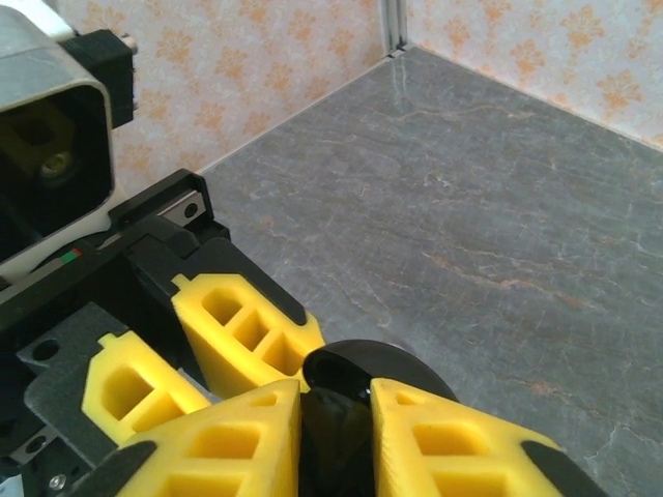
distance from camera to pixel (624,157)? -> About 50.5 cm from the camera.
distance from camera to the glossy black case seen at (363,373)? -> About 9.0 cm from the camera.
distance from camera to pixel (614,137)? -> About 52.9 cm from the camera.
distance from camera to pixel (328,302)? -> About 46.6 cm from the camera.
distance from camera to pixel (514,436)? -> About 6.5 cm from the camera.
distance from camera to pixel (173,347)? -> About 13.9 cm from the camera.
